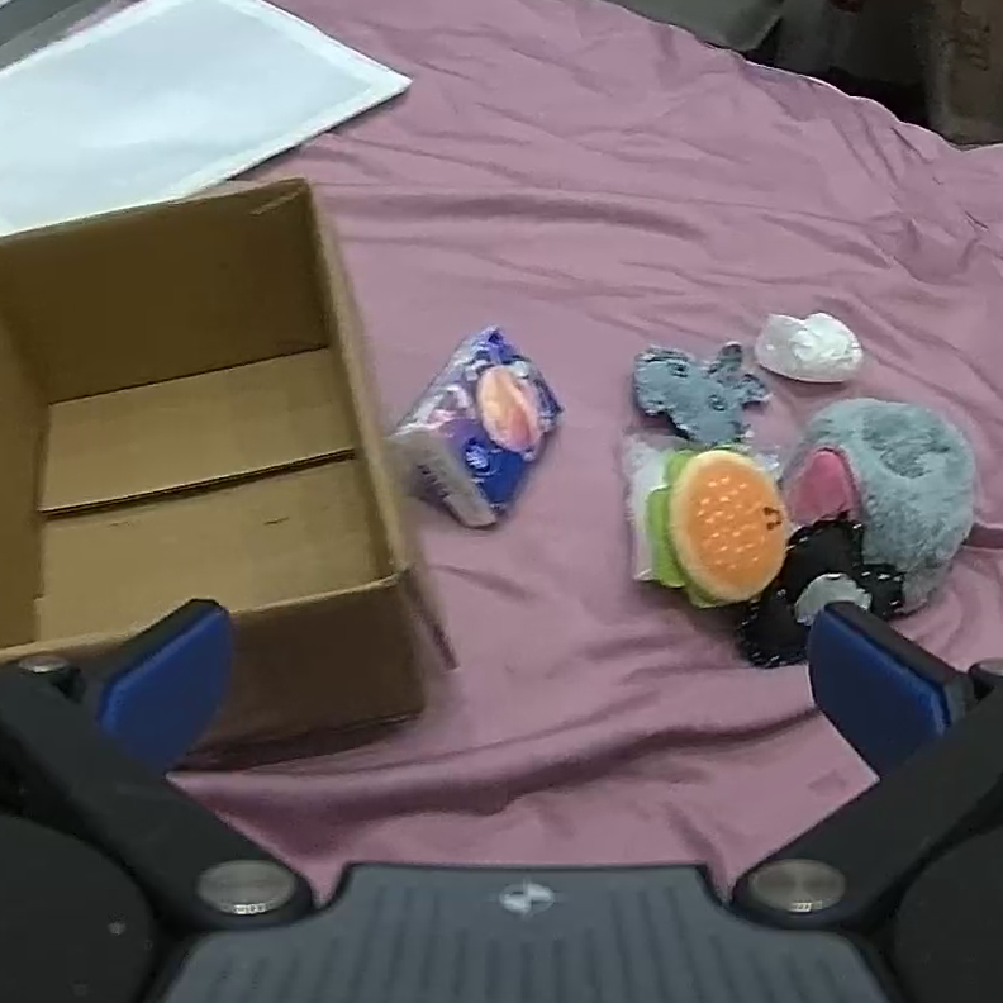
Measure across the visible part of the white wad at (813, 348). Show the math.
Physical size ≈ 5.5 cm
Opposite edges: (752, 348), (861, 348)
Size in pixels = 861 - 752 = 109 px
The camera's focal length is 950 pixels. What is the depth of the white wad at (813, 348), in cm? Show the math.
Distance from the camera = focal length * physical size / size in pixels = 950 * 5.5 / 109 = 47.9 cm
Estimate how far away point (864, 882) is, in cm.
5.9
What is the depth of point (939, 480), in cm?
35.9
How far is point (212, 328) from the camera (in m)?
0.41
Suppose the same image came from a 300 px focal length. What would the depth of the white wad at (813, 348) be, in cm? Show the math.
Distance from the camera = focal length * physical size / size in pixels = 300 * 5.5 / 109 = 15.1 cm
